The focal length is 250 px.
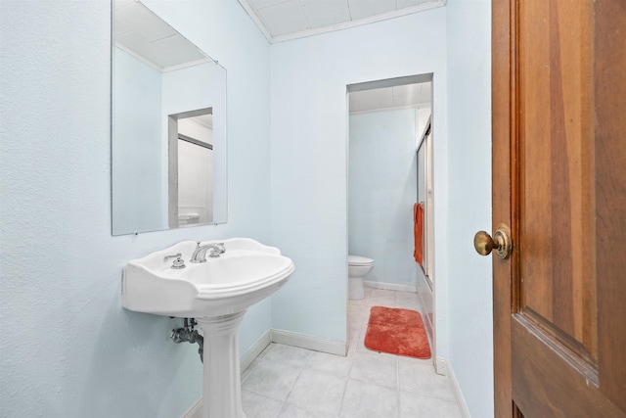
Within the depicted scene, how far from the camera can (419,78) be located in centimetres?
162

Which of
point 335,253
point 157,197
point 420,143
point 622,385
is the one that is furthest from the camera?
point 420,143

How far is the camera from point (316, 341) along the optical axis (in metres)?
1.75

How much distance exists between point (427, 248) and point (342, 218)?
895 mm

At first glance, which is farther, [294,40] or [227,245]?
[294,40]

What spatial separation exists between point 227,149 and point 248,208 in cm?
40

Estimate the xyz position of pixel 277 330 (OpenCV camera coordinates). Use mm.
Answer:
(-268, 911, 1841)

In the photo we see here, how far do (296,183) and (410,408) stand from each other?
4.80ft

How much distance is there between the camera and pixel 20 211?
0.63m

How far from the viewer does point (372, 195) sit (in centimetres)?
305

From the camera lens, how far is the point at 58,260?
699 millimetres

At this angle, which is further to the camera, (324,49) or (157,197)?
(324,49)

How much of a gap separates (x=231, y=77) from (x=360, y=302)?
7.61ft

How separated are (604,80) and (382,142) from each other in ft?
9.50

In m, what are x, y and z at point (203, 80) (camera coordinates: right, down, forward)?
(-0.57, -0.67, 1.28)

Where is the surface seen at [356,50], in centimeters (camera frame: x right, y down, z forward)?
(30, -109, 169)

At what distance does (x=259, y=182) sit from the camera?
1726 mm

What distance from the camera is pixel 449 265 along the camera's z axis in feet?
4.89

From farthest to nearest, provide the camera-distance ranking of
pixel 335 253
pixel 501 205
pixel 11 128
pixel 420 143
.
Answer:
1. pixel 420 143
2. pixel 335 253
3. pixel 11 128
4. pixel 501 205

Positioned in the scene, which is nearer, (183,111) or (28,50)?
(28,50)

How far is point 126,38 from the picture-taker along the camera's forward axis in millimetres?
904

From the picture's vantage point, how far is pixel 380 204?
9.89 feet

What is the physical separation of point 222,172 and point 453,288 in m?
1.47
